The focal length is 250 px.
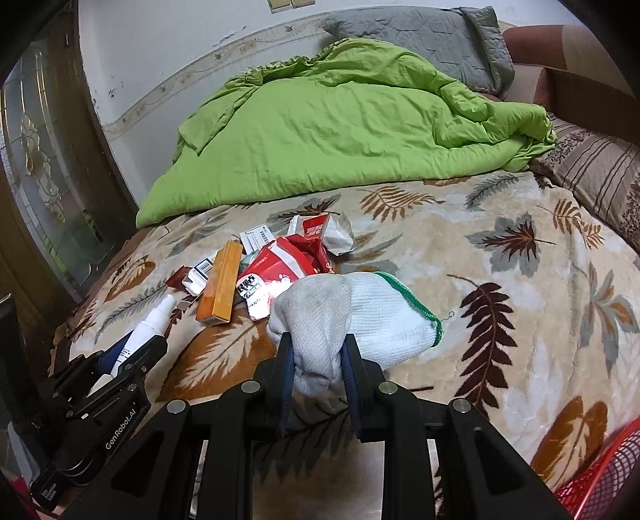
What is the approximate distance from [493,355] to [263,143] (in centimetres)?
62.6

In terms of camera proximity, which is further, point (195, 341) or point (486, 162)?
point (486, 162)

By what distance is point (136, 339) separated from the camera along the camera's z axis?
0.160 m

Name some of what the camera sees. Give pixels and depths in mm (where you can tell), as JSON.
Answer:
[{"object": "green cuff", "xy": [360, 316], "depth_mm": 126}, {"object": "red mesh basket", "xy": [600, 476]}]

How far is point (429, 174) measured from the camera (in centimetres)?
44.9

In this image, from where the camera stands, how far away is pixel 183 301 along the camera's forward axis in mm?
334

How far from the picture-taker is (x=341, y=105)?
534 mm

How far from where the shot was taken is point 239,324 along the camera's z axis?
273 millimetres

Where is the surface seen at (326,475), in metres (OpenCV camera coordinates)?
(0.008, 0.144, 0.135)

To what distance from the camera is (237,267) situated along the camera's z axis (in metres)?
0.291

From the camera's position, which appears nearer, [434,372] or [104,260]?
[434,372]

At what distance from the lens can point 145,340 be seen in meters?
0.163

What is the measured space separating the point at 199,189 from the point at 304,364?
629 millimetres

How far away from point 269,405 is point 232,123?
0.722 metres

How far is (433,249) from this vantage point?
283mm

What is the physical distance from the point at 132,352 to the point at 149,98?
1.203 metres

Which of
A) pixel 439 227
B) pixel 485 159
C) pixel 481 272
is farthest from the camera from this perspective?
pixel 485 159

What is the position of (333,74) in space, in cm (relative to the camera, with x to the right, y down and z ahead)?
(5.5, -63.6, 57.9)
